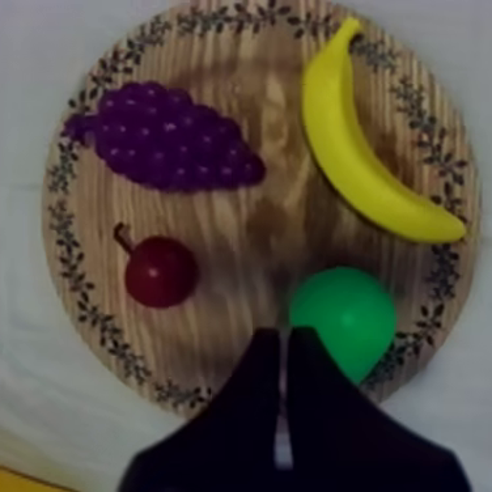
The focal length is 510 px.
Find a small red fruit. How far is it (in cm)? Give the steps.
Pixel: (161, 272)
Opposite edges: (142, 303), (161, 236)
Span in pixels = √((161 − 142)² + (303 − 236)²) = 70 px
Physical span ≈ 4.8 cm
Distance = focal length × physical span / span in pixels = 510 × 4.8 / 70 = 35.0 cm
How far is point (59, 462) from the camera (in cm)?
43.7
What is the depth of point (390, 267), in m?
0.36
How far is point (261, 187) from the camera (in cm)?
36.5
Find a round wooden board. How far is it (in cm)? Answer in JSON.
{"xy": [271, 230], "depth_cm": 36.9}
